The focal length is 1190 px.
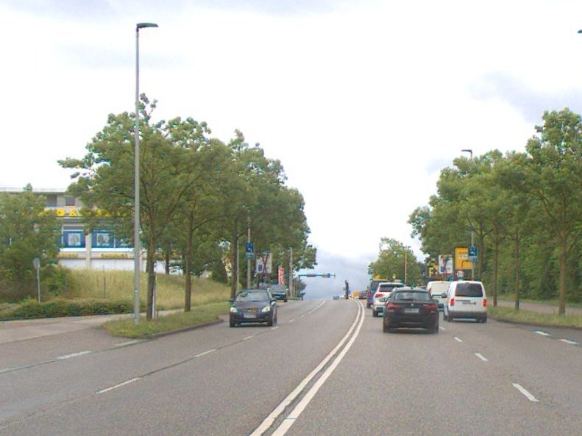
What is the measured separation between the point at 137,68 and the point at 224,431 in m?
31.8

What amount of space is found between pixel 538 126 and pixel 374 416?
3573 centimetres

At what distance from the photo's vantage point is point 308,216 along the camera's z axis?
77052 mm

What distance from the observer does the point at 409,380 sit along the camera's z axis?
1896cm

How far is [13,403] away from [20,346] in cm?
1626

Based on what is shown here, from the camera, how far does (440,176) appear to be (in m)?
78.3

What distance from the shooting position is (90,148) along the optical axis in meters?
44.8

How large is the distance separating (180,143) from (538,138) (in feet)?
46.2

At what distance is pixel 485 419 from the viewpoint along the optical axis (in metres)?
13.5

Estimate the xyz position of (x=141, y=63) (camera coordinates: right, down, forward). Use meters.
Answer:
(-5.21, -5.17, 43.22)

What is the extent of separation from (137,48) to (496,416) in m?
31.5

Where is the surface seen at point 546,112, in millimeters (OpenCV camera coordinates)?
(10350, -4140, 47671)

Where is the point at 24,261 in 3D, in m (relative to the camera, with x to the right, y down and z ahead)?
(-14.16, 2.26, 65.85)

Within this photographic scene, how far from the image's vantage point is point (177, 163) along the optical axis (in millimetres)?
47471

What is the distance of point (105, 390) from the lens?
19.0m

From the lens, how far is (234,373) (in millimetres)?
21386

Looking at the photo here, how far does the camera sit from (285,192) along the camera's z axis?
7374 centimetres
